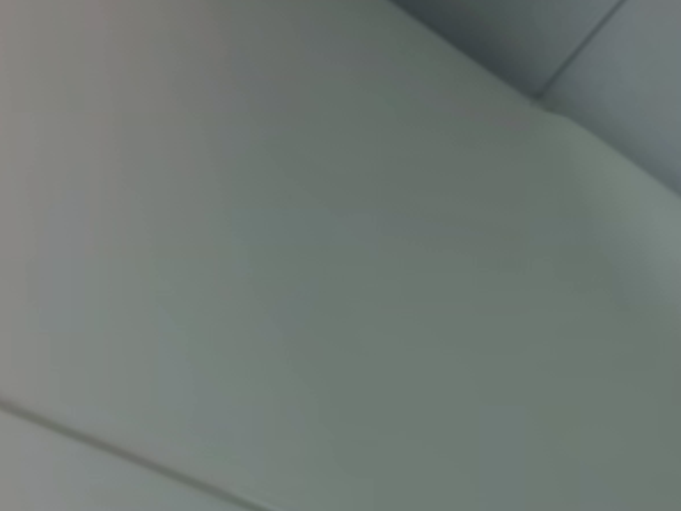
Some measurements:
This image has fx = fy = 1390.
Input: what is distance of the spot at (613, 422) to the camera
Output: Looks like 0.617 meters.
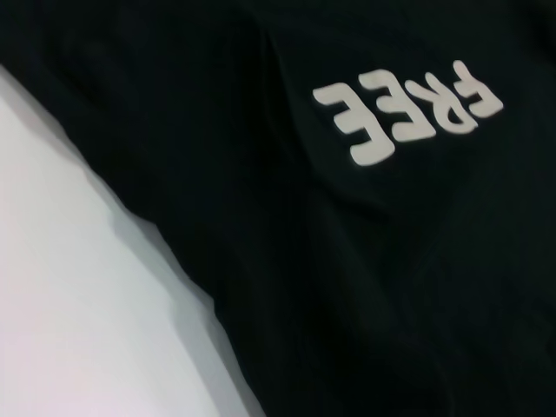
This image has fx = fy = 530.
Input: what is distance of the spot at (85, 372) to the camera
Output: Looks like 0.188 meters.
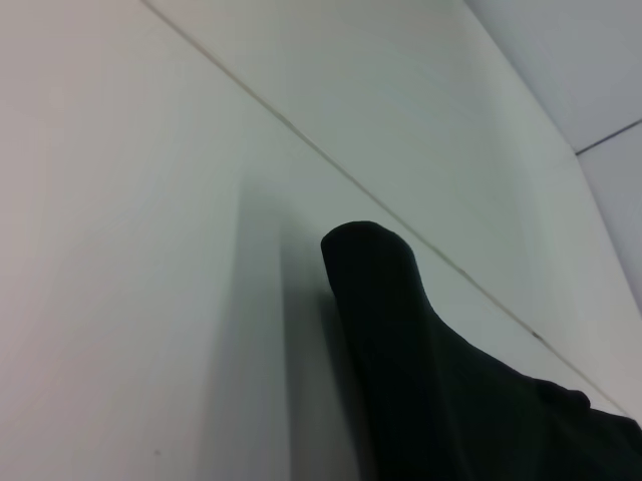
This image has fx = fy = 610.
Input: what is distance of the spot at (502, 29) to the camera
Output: Looks like 0.920 meters.
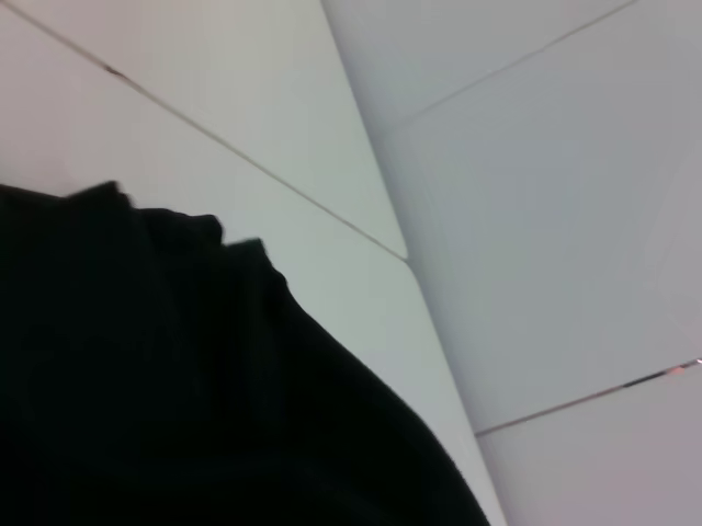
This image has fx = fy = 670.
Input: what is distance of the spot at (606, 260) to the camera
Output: Looks like 0.687 meters.
